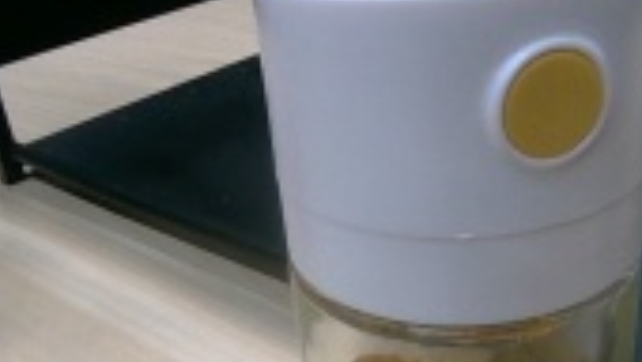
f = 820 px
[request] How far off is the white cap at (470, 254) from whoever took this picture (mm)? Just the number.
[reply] 108
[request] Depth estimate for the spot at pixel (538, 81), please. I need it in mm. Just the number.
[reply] 97
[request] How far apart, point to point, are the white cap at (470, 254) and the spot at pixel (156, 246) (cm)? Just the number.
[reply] 20.9
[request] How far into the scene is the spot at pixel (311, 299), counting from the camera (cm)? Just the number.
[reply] 12.7
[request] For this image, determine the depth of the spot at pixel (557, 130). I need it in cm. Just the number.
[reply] 10.1
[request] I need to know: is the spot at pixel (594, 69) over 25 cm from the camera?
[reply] no
